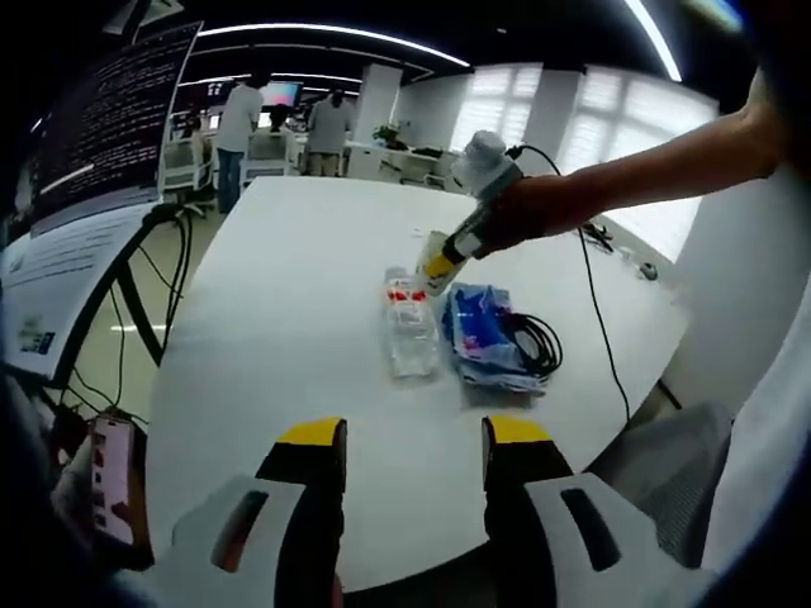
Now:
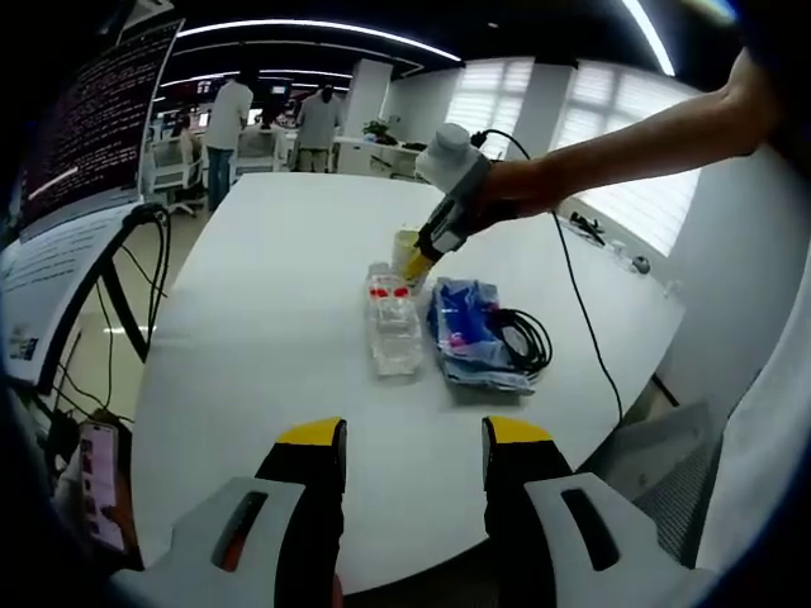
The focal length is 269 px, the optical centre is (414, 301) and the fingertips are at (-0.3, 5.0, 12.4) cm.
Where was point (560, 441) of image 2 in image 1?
[561, 442]
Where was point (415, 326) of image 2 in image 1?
[432, 328]
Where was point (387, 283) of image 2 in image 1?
[404, 286]
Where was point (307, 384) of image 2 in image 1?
[324, 384]
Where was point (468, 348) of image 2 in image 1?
[482, 351]
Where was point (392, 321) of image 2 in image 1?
[409, 323]
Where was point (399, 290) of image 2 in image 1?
[417, 294]
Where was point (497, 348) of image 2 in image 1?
[510, 351]
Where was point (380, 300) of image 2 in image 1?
[398, 303]
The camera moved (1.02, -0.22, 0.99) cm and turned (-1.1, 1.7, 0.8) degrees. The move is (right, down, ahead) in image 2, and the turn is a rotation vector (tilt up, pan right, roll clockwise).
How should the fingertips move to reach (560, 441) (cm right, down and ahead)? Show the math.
In image 1: (561, 442)
Lens distortion: too large to triangulate
Depth by eye ≈ 24.7 cm
Right of the camera ≈ 17.0 cm
Down from the camera ≈ 16.2 cm
Offset = (right, down, depth) - fingertips = (17.0, 16.2, 24.7) - (-0.3, 5.0, 12.4) = (17.3, 11.2, 12.3) cm
Would closing now pinch that exact spot? no
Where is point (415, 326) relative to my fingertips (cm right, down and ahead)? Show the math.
In image 1: (432, 328)
Lens distortion: small
Without the rotation = (432, 328) rotated by (1.1, -1.7, -0.8) degrees = (424, 323)
Disparity in x = 424 - 415 = 9 px, too small to triangulate
Depth by eye ≈ 30.1 cm
Right of the camera = (x - centre x) × depth / focal length = (415 - 414) × 30.1 / 269 = 0.1 cm
Down from the camera = (y - centre y) × depth / focal length = (326 - 301) × 30.1 / 269 = 2.8 cm
Offset = (right, down, depth) - fingertips = (0.1, 2.8, 30.1) - (-0.3, 5.0, 12.4) = (0.4, -2.2, 17.7) cm
Would closing now pinch that exact spot? no
